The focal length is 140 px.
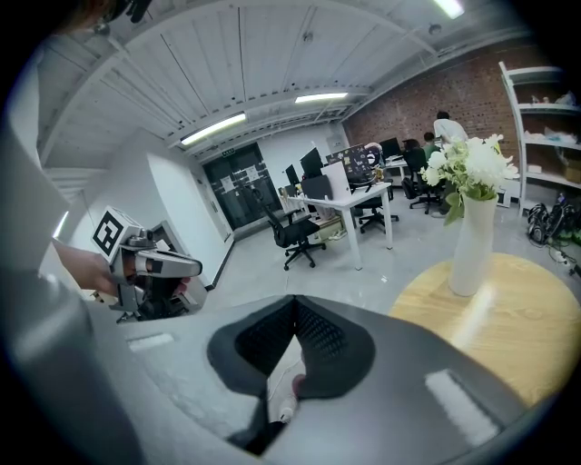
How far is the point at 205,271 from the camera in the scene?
194.6 centimetres

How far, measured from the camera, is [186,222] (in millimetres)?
1982

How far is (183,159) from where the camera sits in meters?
2.49

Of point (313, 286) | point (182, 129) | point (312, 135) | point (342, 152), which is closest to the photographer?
point (342, 152)

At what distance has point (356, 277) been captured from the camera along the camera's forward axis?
124.8cm

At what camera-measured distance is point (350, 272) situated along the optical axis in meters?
1.33

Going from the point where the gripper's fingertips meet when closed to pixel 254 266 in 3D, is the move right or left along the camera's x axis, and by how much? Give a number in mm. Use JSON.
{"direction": "left", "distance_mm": 653}

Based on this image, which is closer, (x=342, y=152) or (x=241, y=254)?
(x=342, y=152)

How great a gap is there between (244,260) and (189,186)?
2.01 meters

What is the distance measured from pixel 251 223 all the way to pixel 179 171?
2.60 metres

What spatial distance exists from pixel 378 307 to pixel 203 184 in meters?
4.48

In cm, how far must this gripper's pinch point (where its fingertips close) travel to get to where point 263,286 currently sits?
172.0

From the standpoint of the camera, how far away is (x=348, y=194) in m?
1.10

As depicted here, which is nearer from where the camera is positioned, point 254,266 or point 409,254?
point 409,254

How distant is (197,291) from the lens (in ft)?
5.33

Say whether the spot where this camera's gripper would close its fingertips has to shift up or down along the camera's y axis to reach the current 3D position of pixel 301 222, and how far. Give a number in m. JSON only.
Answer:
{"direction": "up", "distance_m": 0.094}

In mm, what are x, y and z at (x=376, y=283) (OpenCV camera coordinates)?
(747, 521, 1077)

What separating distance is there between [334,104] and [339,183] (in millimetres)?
3494

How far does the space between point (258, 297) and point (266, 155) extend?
157.08 inches

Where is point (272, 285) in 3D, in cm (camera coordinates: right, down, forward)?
(-26.2, 73.1, 159.4)

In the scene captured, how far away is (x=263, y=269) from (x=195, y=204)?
2.04 m

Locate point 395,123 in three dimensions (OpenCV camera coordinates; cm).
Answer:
(247.5, -250.7, 239.6)

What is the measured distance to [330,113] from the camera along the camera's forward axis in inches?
137.20

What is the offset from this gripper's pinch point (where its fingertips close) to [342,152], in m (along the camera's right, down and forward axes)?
(0.430, -0.701, 0.960)

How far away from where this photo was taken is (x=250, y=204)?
4.31m

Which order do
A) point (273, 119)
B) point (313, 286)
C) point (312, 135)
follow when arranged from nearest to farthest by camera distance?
point (313, 286)
point (273, 119)
point (312, 135)

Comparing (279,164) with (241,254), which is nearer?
(241,254)
